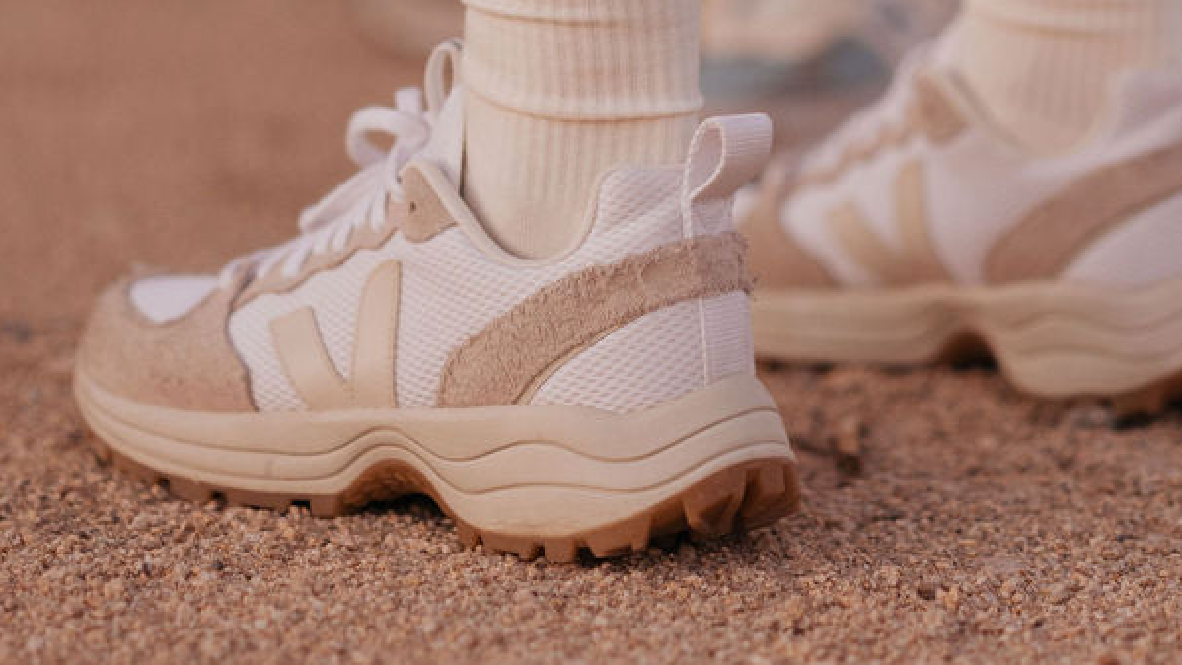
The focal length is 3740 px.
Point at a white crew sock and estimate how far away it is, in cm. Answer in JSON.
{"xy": [579, 34], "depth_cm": 119.9}
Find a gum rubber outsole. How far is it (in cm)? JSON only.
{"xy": [575, 545], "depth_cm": 117.7}
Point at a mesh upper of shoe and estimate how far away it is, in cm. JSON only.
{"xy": [468, 271], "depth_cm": 121.1}
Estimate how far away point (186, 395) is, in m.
1.262
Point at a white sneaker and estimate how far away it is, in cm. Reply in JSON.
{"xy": [464, 352], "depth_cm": 120.2}
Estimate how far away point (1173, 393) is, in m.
1.371
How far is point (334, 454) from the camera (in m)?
1.234
